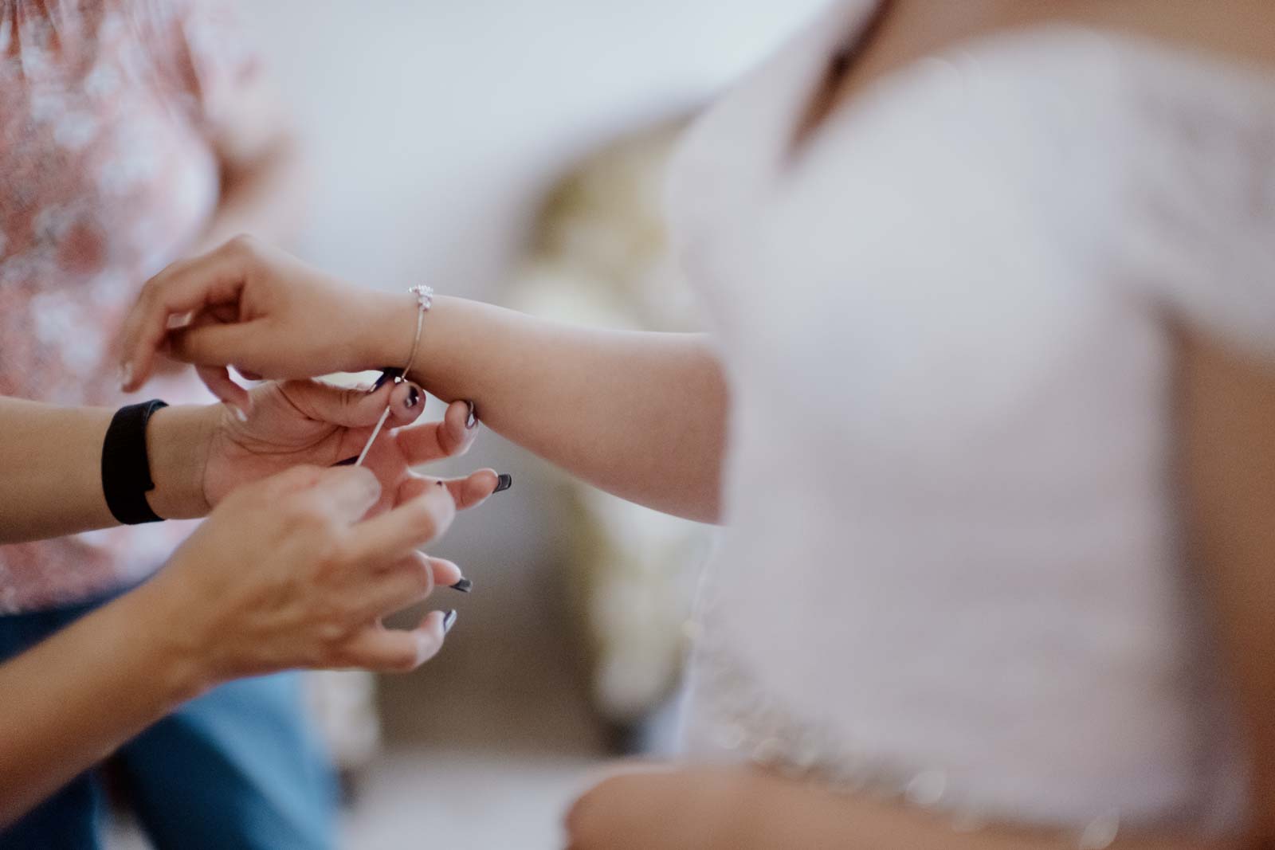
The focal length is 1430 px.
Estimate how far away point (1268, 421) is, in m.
0.420
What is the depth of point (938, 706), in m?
0.477
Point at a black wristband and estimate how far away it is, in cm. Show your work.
Location: (129, 464)
Edges: (127, 524), (131, 404)
Size in the image = sqrt((131 - 127)**2 + (524 - 404)**2) = 120 px
True size ~ 5.6 cm
Depth = focal length * true size / size in the image = 1430 * 5.6 / 120 = 66.7 cm
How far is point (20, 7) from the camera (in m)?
0.732
